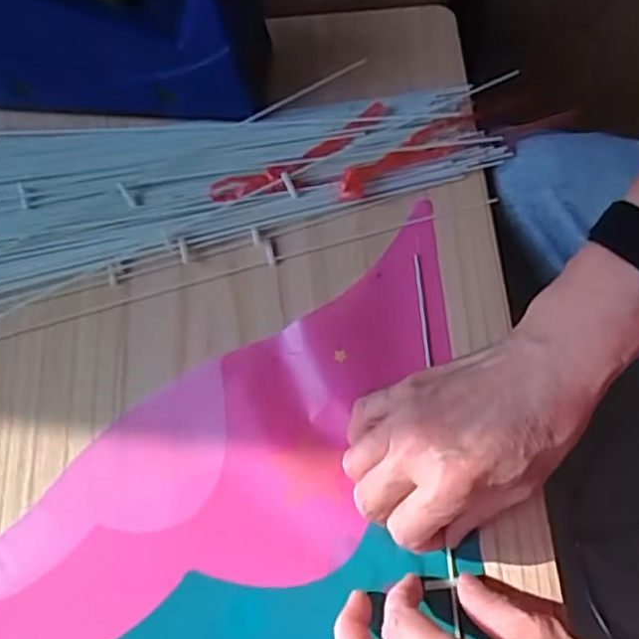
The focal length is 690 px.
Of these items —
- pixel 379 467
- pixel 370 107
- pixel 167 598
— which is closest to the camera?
pixel 379 467

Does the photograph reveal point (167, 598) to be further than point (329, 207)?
No

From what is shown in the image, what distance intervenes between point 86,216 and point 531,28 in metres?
0.384

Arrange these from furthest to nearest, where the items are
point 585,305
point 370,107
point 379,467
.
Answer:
1. point 370,107
2. point 379,467
3. point 585,305

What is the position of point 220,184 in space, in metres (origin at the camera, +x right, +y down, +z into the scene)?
(-0.059, -0.084, 0.439)

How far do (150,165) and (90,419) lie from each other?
166 mm

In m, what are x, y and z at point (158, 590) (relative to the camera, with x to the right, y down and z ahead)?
(-0.079, 0.137, 0.365)

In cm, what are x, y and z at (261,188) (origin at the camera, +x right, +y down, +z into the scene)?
(-3.4, -8.2, 43.9)

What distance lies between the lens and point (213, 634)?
35.5cm

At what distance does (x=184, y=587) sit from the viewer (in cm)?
36.5

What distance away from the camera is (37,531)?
384 millimetres

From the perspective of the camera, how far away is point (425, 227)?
1.399 ft

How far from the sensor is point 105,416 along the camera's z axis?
40.5 centimetres

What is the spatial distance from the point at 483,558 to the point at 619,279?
0.537 feet

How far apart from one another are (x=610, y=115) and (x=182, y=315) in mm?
483

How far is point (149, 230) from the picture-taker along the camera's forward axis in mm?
441

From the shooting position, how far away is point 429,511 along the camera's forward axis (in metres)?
0.299

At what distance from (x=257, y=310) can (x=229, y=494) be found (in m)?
0.108

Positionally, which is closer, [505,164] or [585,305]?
[585,305]

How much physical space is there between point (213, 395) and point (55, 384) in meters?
0.090

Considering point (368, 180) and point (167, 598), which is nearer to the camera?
point (167, 598)

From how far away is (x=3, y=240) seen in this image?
0.452 metres

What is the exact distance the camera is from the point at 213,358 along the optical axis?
1.336ft
